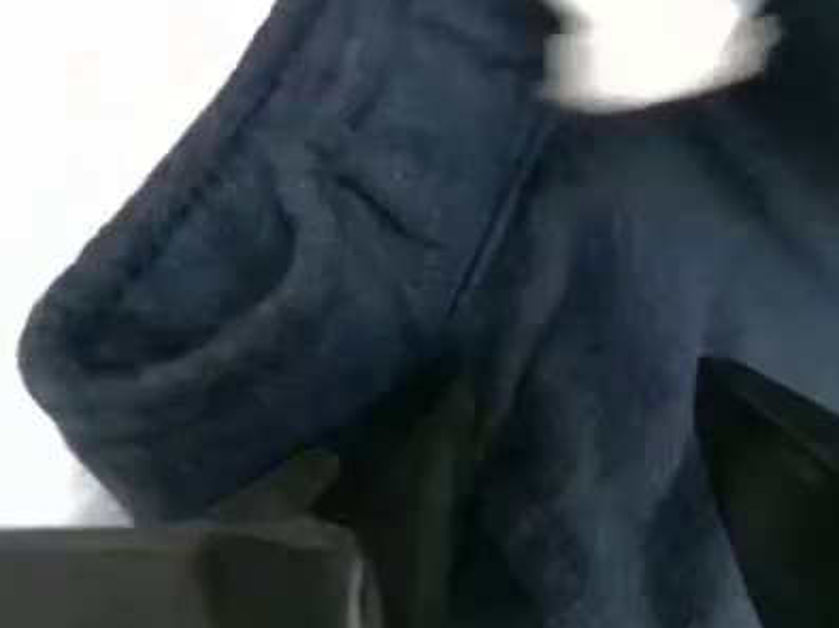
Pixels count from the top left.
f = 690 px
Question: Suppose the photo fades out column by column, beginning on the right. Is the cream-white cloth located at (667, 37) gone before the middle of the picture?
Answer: yes

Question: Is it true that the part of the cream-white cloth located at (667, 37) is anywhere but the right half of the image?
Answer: no

